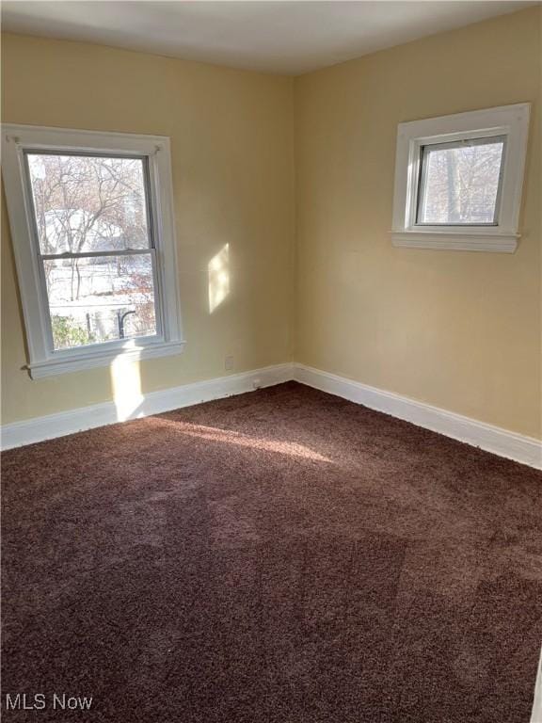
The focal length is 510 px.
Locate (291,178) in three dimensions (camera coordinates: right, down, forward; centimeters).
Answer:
(17, -151, 423)

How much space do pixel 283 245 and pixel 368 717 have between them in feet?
11.3

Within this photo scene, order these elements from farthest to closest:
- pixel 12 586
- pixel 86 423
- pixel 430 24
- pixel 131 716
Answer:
1. pixel 86 423
2. pixel 430 24
3. pixel 12 586
4. pixel 131 716

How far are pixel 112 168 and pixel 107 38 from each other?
740 millimetres

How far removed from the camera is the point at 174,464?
311 cm

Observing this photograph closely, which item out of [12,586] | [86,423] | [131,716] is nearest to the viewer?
[131,716]

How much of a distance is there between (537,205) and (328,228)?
5.33 feet

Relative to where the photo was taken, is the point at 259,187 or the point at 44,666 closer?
the point at 44,666

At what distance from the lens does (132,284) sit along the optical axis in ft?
12.0

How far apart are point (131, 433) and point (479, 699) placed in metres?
2.58

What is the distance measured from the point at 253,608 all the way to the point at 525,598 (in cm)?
107

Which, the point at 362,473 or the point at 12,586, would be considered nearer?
the point at 12,586

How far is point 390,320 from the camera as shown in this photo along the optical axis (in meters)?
3.70

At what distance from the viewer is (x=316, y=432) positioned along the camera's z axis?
3.53m

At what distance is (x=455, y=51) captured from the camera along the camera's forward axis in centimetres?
294

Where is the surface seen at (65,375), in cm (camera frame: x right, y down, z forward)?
(-138, 9, 345)

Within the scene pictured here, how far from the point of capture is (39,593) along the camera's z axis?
2.08 meters

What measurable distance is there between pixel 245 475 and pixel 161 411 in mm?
1196

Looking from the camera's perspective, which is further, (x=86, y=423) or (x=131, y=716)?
(x=86, y=423)

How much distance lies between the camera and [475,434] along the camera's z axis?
10.8 ft

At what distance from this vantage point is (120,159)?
3.43 m

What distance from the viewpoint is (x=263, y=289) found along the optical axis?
4.29 meters

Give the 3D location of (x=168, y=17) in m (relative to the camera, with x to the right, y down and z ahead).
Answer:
(-0.53, -1.79, 2.68)
